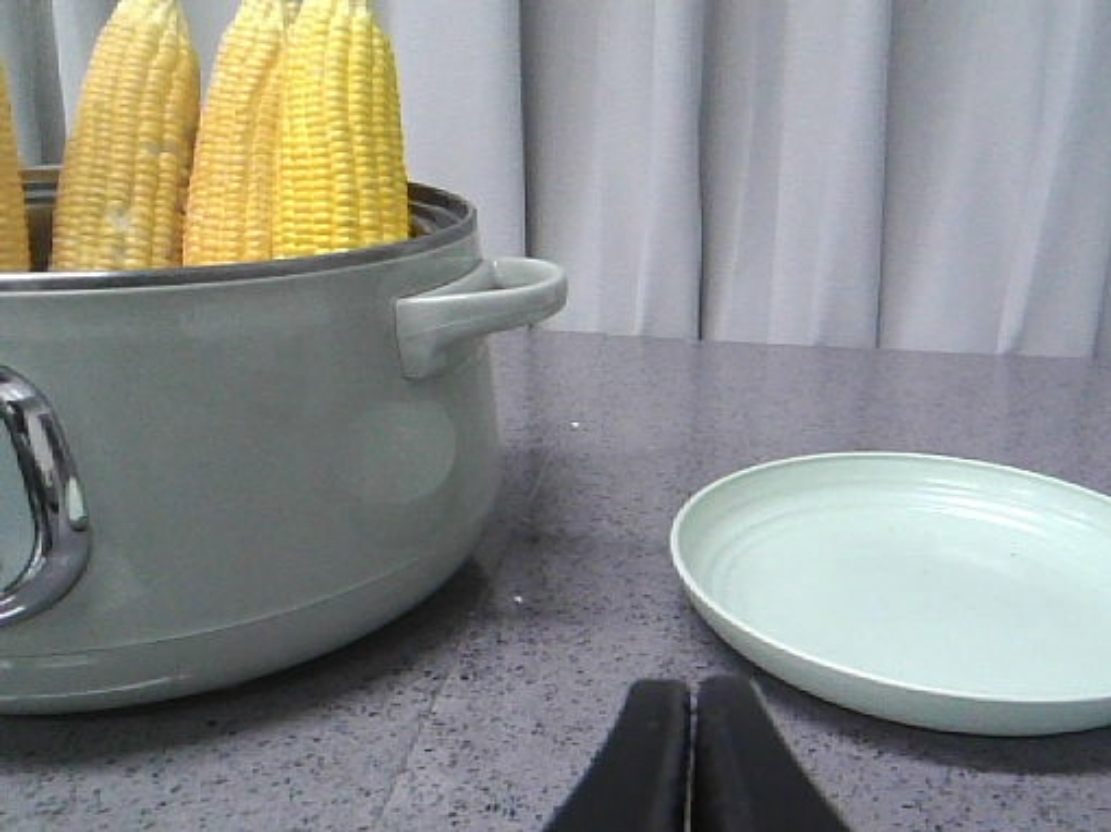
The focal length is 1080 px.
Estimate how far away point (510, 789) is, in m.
0.306
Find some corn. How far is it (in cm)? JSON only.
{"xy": [123, 184], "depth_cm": 40.9}
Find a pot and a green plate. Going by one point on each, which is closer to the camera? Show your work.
Pot: at (249, 456), depth ≈ 29.3 cm
Green plate: at (942, 593), depth ≈ 41.1 cm
Comparison: 29.3 < 41.1
Answer: pot
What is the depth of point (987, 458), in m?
0.579
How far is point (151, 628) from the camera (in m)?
0.294
